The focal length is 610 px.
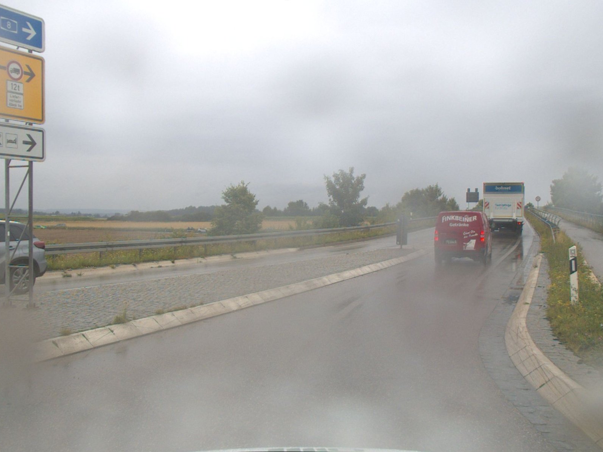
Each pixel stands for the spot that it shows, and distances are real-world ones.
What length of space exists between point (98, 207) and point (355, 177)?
41.7 m

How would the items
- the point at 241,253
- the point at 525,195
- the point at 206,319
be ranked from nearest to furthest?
1. the point at 206,319
2. the point at 241,253
3. the point at 525,195

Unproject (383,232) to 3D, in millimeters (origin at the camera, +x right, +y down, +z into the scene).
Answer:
(5898, 439, 43869)

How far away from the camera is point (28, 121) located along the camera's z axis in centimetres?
900

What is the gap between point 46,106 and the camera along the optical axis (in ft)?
29.9

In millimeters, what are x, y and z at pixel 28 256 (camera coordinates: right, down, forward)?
(-6130, 650, 13501)

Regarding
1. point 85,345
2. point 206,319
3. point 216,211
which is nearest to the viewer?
point 85,345

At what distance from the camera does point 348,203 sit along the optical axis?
4856cm

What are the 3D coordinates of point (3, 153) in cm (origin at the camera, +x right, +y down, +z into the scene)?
(-433, -100, 871)

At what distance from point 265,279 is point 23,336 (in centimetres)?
776

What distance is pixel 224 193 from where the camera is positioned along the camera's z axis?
124 feet

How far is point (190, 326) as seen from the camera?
9524mm

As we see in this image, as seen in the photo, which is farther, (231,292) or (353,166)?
(353,166)

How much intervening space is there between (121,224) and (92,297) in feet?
6.54

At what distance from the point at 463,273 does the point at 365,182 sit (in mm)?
29508

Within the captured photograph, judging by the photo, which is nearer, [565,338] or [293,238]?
[565,338]

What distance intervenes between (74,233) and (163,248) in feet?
45.9

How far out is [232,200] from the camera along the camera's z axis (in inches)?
1497

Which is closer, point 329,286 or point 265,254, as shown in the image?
point 329,286

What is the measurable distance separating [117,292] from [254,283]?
3206 mm

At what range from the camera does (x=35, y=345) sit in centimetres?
689

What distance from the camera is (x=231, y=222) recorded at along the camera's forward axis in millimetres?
39153

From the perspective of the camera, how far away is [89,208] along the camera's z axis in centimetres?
935
